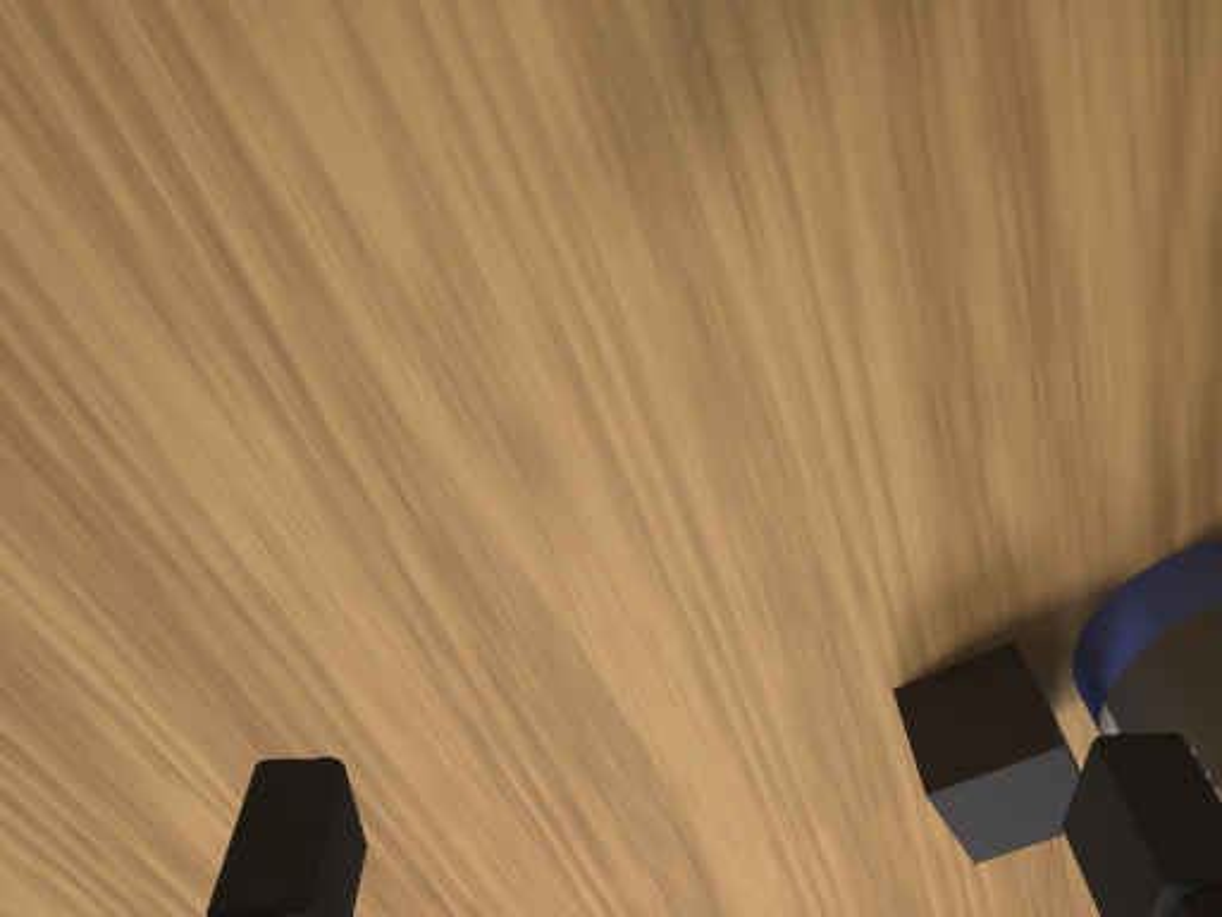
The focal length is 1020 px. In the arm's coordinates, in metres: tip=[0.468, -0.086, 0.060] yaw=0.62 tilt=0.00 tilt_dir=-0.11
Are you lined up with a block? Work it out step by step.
Block: at (989, 753)
Spot straight below the gripper: (674, 441)
Gap right in the picture ≈ 0.060 m
Gap up in the picture ≈ -0.060 m
Picture right, in the arm's axes = (cos(yaw), sin(yaw)) = (cos(0.62), sin(0.62)) = (0.814, 0.581)
Picture up, in the arm's axes = (-sin(yaw), cos(yaw)) = (-0.581, 0.814)
Move = gap right × picture right + gap up × picture up = 0.060 × (0.814, 0.581) + (-0.060) × (-0.581, 0.814) = (0.084, -0.014) m
Goal = tip + move = (0.468, -0.086) + (0.084, -0.014) = (0.552, -0.100) m
Length of the move = √(0.084² + (-0.014)²) = 0.085 m
Lined up (within 0.02 m)? 0.085 ≥ 0.02, so no
